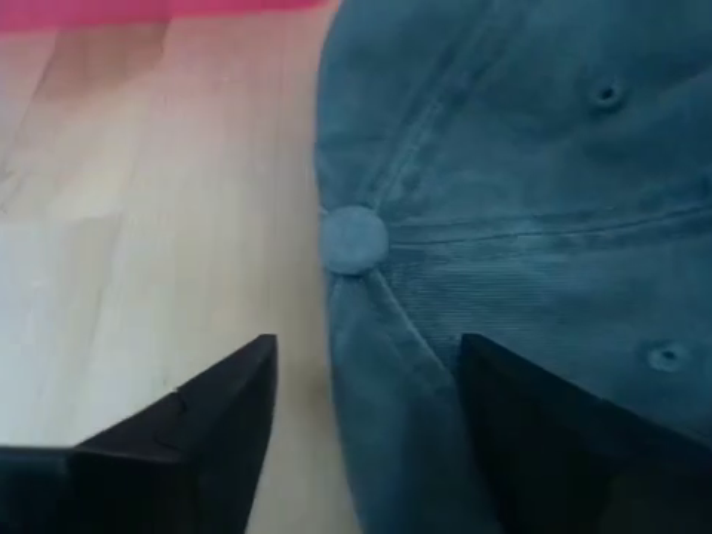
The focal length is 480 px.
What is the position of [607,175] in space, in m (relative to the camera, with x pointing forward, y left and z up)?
(0.125, -0.063, 0.023)

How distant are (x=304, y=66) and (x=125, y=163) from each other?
6.1cm

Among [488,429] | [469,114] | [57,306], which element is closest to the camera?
[488,429]

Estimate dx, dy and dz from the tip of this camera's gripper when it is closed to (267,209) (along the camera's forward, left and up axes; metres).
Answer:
(0.013, 0.025, 0.035)

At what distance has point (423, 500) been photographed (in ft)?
0.305

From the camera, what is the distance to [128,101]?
0.475 feet

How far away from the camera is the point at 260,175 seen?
0.421ft

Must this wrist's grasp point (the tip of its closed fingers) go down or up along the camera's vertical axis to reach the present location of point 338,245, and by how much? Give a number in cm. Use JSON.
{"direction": "up", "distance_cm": 2.5}

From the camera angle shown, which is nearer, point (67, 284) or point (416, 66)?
point (67, 284)

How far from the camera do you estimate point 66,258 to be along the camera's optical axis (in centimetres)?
11.8

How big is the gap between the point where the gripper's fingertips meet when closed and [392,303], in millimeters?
13

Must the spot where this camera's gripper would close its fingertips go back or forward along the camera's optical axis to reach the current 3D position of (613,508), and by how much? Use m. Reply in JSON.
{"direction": "back", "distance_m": 0.049}

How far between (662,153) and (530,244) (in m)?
0.042

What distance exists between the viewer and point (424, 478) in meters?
0.095

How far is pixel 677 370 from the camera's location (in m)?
0.103

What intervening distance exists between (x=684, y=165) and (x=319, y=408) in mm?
105

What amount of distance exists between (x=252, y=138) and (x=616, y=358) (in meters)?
0.105

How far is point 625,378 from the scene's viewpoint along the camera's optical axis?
10.3 centimetres

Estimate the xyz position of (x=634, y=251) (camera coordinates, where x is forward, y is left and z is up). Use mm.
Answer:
(117, -65, 4)

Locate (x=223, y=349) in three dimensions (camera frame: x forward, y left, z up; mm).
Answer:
(105, 30, -18)

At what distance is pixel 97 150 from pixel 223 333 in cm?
7.4

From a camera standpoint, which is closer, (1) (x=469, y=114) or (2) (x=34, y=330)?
(2) (x=34, y=330)

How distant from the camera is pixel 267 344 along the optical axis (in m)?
0.094

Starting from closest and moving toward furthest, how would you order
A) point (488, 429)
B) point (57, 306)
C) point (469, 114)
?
1. point (488, 429)
2. point (57, 306)
3. point (469, 114)

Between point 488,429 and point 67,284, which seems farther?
point 67,284

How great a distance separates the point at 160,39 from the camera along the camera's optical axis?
0.157 meters
